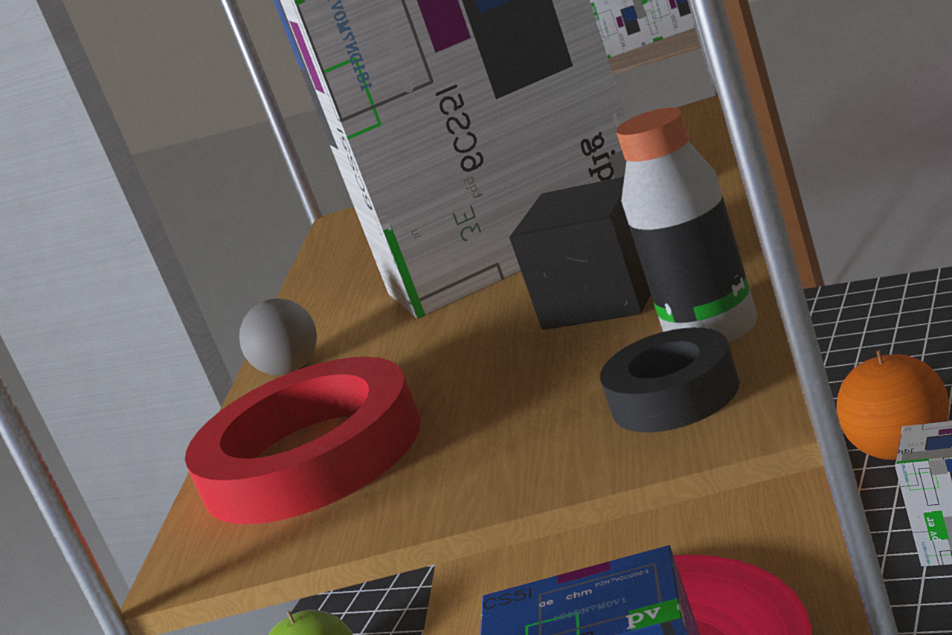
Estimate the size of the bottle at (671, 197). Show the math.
Physical size ~ 10.2 cm
Edge pixels: (646, 112), (711, 327)
Apparent size = sqrt((711 - 646)**2 + (327 - 112)**2) = 225 px
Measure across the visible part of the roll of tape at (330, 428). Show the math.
Physical size ~ 10.8 cm
Edge pixels: (197, 488), (410, 393)
Apparent size = sqrt((410 - 197)**2 + (488 - 393)**2) = 233 px
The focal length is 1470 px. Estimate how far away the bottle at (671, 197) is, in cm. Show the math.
Depth = focal length * physical size / apparent size = 1470 * 10.2 / 225 = 66.6 cm
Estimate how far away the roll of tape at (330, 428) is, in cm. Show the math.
Depth = focal length * physical size / apparent size = 1470 * 10.8 / 233 = 68.1 cm
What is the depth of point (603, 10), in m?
2.465
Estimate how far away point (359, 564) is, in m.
0.606
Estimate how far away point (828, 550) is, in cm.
98.9
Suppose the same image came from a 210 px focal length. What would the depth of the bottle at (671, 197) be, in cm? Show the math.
Depth = focal length * physical size / apparent size = 210 * 10.2 / 225 = 9.5 cm
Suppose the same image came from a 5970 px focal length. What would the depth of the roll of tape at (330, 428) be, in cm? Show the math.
Depth = focal length * physical size / apparent size = 5970 * 10.8 / 233 = 276.7 cm
